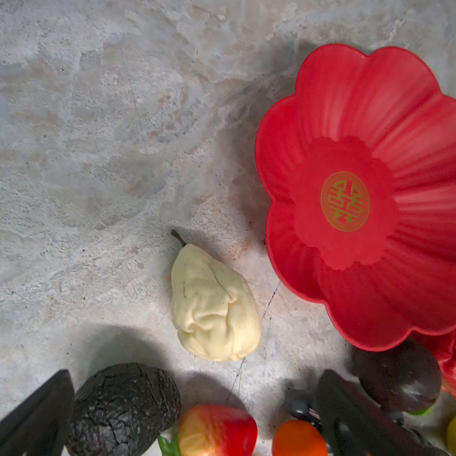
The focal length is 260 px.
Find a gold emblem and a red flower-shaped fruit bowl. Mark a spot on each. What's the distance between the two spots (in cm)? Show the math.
Gold emblem: at (345, 198), depth ~ 27.0 cm
Red flower-shaped fruit bowl: at (383, 224), depth ~ 27.7 cm
Difference in the image plane ~ 5.2 cm
Depth difference = 27.7 - 27.0 = 0.7 cm
Total distance = sqrt(difference in the image plane**2 + depth difference**2) = sqrt(5.2**2 + 0.7**2) = 5.2 cm
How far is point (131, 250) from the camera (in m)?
0.224
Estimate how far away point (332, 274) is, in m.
0.257
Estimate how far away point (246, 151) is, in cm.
25.3
